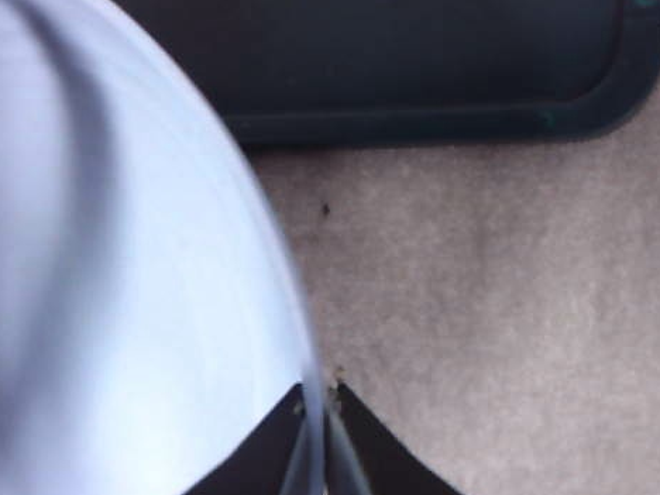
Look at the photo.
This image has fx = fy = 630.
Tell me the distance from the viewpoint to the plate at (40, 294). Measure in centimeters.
~17.4 cm
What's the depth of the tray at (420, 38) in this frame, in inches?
~8.7 in
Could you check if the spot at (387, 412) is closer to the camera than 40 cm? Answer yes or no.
Yes
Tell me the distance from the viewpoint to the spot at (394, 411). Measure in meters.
~0.225 m
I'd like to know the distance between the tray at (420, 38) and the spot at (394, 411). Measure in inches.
~5.1 in
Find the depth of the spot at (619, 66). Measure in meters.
~0.196 m
